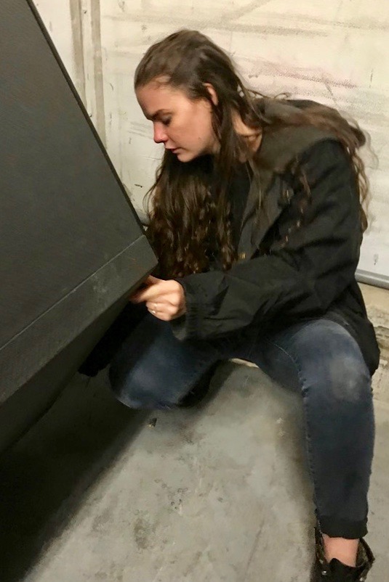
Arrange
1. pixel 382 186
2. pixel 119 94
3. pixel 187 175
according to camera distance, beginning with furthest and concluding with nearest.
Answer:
pixel 119 94, pixel 382 186, pixel 187 175

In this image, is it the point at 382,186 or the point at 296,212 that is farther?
the point at 382,186

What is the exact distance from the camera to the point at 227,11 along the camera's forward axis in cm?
109

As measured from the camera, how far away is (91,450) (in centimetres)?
101

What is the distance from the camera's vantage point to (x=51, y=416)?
108 cm

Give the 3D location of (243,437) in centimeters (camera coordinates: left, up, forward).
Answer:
(-10, -31, 105)

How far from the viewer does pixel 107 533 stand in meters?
0.87

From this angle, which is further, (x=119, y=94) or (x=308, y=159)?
(x=119, y=94)

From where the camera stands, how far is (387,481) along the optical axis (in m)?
0.96

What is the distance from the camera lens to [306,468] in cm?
98

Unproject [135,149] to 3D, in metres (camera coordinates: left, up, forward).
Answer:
(0.16, 0.39, 1.38)

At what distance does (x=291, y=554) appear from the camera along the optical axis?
854mm

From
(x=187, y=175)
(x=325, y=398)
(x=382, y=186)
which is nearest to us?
(x=325, y=398)

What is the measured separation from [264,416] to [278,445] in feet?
0.25

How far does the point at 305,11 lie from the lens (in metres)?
1.02

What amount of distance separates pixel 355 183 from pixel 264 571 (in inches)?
25.5

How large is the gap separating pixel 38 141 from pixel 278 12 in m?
0.78

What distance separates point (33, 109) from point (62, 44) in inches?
38.3

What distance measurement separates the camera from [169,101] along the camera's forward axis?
0.75 metres

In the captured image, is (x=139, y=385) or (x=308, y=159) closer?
(x=308, y=159)

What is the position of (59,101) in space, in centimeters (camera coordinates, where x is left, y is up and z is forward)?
(14, 19, 51)

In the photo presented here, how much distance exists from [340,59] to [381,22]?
10 cm

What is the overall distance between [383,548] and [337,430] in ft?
0.98
